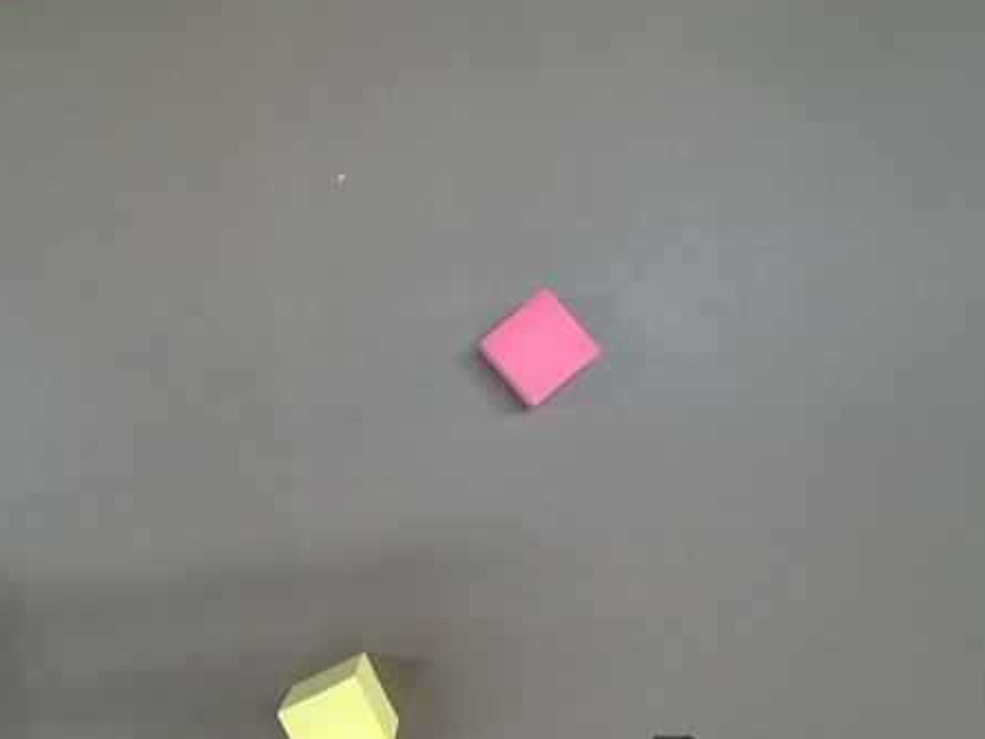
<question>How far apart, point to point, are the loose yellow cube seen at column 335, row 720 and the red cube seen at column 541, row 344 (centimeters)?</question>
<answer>Around 29.9 cm, point to point.</answer>
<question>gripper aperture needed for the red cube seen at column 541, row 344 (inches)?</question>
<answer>I'd say 2.5 in.</answer>
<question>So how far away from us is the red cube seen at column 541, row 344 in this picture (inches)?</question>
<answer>Maybe 23.2 in.</answer>
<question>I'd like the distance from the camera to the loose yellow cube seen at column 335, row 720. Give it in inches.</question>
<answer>The depth is 23.6 in.</answer>
